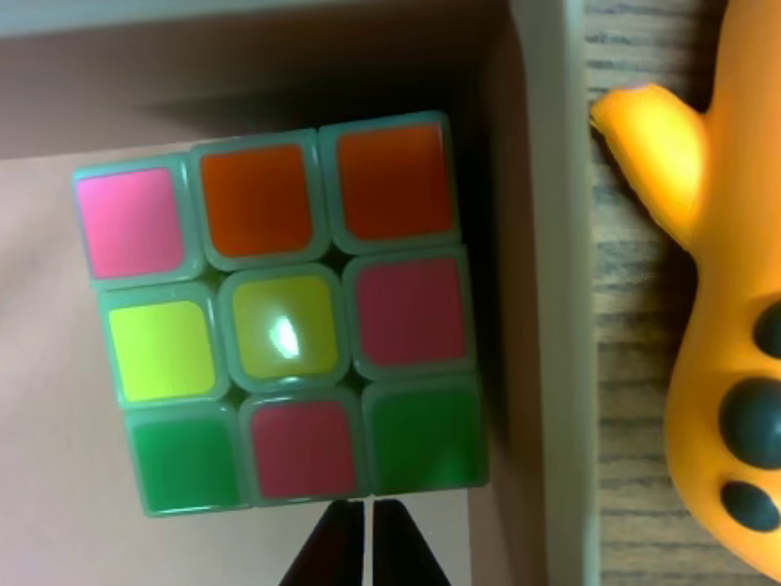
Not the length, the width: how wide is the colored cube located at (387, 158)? Approx. 1.7 cm
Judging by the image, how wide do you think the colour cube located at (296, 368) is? Approx. 5.4 cm
